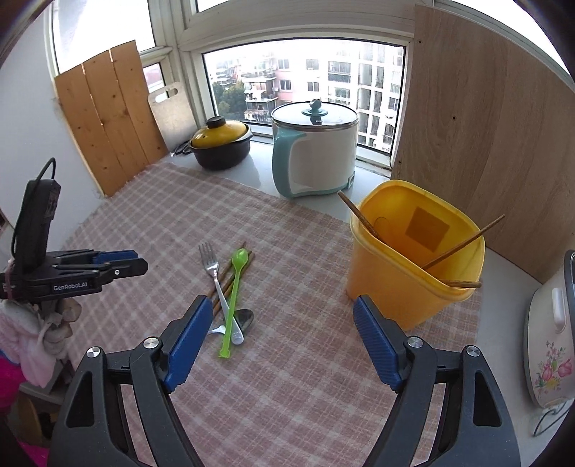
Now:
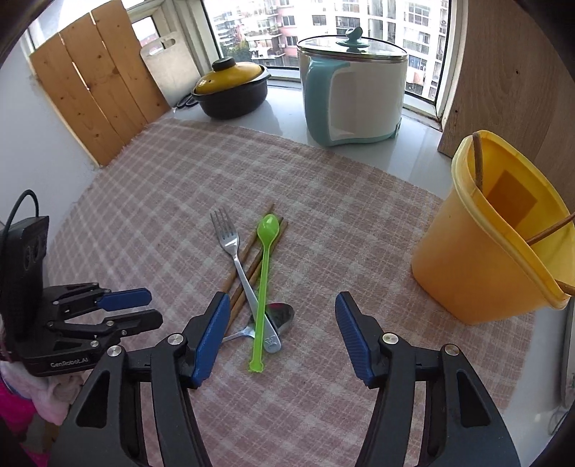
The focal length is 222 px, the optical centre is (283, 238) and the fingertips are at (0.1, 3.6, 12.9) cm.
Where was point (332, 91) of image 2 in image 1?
[291, 156]
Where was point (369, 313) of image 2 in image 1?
[311, 319]
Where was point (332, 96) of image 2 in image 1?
[292, 160]
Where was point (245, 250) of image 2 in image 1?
[222, 273]
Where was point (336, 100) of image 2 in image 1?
[296, 162]
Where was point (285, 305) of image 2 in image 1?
[248, 311]
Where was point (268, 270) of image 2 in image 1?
[238, 287]
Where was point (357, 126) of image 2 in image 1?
[313, 181]
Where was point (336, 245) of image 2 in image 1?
[288, 271]
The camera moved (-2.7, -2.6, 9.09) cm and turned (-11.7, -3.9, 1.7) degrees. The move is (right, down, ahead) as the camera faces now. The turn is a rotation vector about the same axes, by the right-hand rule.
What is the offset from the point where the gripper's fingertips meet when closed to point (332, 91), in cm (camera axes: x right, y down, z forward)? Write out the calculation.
In image 1: (291, 156)
Lens distortion: too large to triangulate
Estimated depth ≈ 21.6 cm
Right of the camera ≈ 5.8 cm
Down from the camera ≈ -17.5 cm
Offset = (right, down, depth) - fingertips = (5.8, -17.5, 21.6) - (0.1, 3.6, 12.9) = (5.7, -21.1, 8.7) cm
If I closed now, would that point be between the fingertips? no
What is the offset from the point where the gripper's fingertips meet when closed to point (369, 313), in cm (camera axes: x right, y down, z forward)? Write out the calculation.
In image 1: (311, 319)
Lens distortion: too large to triangulate
Estimated depth ≈ 19.6 cm
Right of the camera ≈ 8.4 cm
Down from the camera ≈ 7.3 cm
Offset = (right, down, depth) - fingertips = (8.4, 7.3, 19.6) - (0.1, 3.6, 12.9) = (8.3, 3.7, 6.7) cm
If I closed now, would that point be between the fingertips? no
